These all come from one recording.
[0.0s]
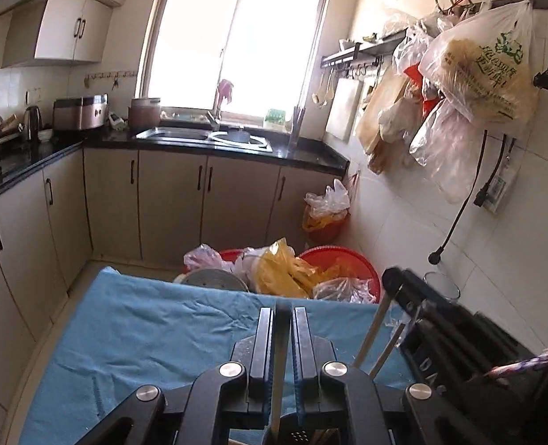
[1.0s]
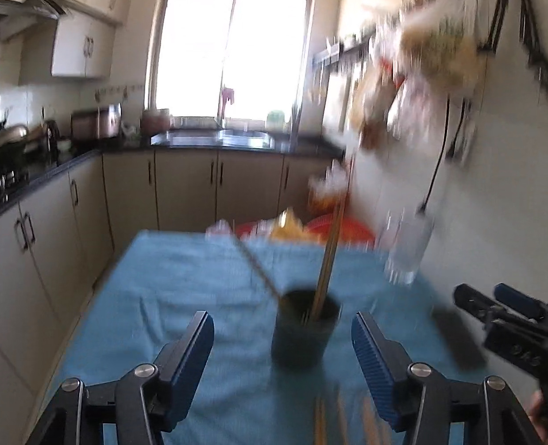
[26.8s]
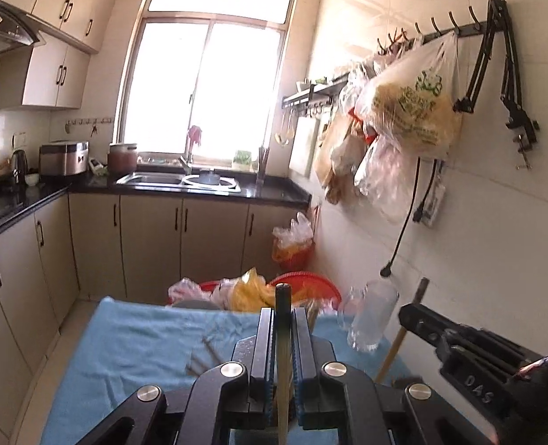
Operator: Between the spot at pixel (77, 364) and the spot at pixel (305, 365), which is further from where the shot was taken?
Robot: spot at pixel (77, 364)
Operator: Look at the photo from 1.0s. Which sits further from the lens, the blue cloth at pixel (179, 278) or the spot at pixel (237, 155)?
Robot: spot at pixel (237, 155)
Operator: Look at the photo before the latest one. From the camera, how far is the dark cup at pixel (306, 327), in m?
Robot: 0.290
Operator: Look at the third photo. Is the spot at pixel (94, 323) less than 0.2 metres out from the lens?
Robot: No.
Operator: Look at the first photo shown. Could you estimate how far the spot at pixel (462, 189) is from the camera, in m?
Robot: 0.549
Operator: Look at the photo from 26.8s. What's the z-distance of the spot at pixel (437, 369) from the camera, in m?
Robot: 0.526
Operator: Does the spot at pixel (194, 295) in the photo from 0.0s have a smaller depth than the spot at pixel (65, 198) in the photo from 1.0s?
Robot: Yes.
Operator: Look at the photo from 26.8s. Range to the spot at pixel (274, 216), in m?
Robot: 1.546
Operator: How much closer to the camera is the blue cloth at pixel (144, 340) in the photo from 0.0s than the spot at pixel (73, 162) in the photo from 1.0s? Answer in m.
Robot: 0.707
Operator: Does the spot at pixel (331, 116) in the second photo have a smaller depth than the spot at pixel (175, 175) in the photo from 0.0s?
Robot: No.
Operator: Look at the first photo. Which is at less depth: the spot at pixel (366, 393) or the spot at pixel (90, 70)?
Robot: spot at pixel (366, 393)
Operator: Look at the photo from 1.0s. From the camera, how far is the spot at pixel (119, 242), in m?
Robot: 1.624
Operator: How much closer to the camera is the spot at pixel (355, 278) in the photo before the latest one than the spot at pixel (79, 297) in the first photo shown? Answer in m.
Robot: 0.636
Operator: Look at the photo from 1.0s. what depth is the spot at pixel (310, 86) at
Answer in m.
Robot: 1.770
